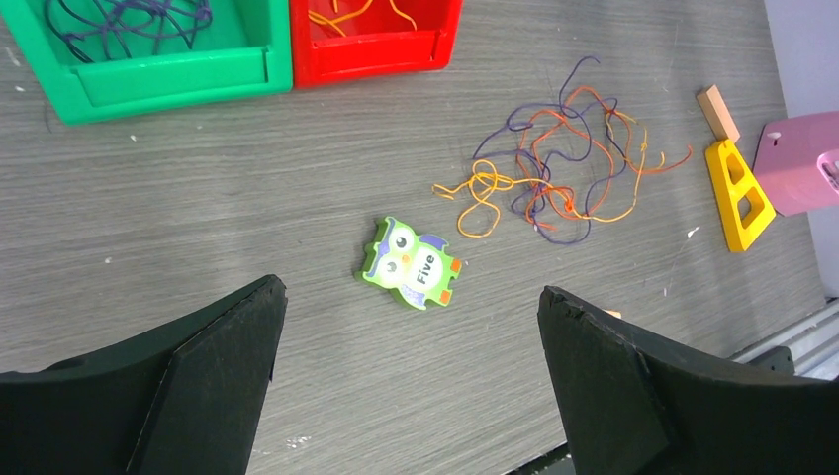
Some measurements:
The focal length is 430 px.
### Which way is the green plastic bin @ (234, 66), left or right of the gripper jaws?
left

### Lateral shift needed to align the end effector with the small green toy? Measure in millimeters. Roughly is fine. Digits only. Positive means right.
-4

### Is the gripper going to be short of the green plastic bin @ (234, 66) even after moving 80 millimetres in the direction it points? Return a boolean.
True

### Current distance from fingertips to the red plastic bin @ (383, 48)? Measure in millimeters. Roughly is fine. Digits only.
199

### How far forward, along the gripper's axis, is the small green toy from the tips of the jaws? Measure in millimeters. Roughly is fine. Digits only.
97

